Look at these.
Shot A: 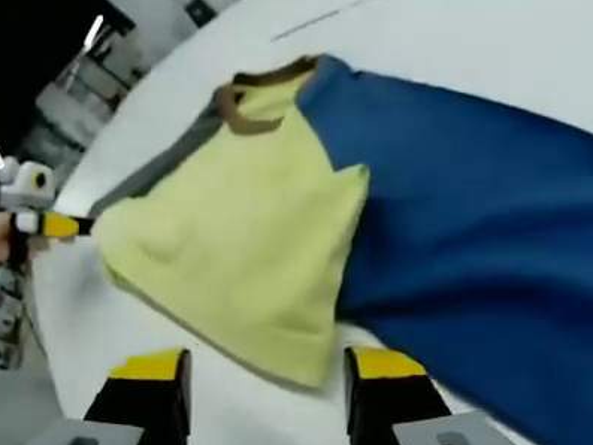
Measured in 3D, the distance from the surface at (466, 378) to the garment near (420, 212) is 7.3 cm.
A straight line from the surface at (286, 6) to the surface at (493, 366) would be 61.1 cm long.
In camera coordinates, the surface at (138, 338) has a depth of 22.9 cm.
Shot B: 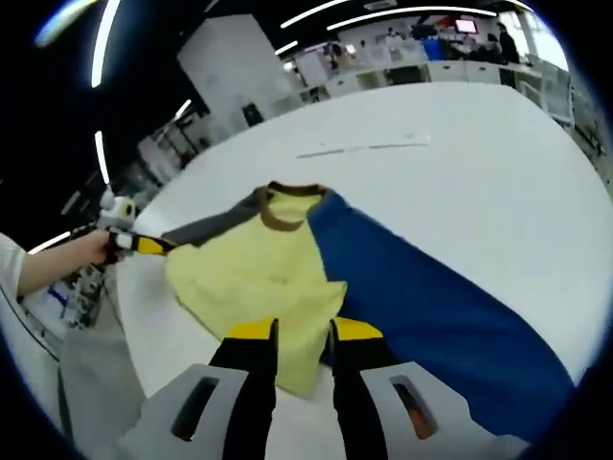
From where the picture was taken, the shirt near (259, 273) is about 23.9 cm away.
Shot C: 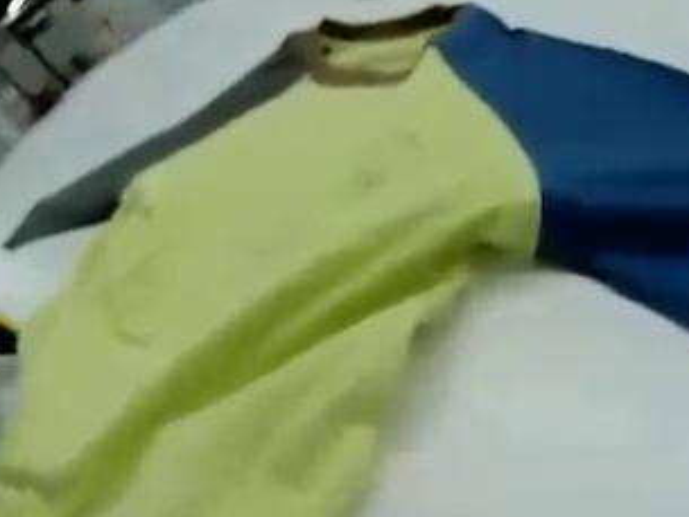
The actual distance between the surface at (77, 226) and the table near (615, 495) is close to 46.0 cm.
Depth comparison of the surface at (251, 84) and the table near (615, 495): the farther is the surface at (251, 84).
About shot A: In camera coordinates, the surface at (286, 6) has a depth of 49.2 cm.
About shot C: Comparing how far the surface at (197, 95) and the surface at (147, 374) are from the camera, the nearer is the surface at (147, 374).
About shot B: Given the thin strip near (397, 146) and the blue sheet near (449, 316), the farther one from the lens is the thin strip.
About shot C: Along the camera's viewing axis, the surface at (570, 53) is 21.7 cm out.
